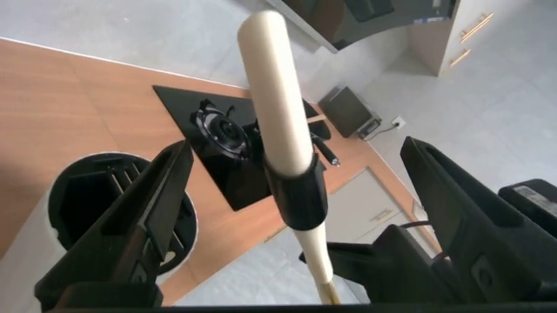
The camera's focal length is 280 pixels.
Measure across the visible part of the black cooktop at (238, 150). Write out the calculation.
Real size ≈ 40.4 cm
Edge pixels: (200, 92), (268, 195)
Apparent size = √((268 - 200)² + (195 - 92)²) = 123 px
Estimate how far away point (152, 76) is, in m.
0.783
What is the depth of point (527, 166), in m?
1.941
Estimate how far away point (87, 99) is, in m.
0.560
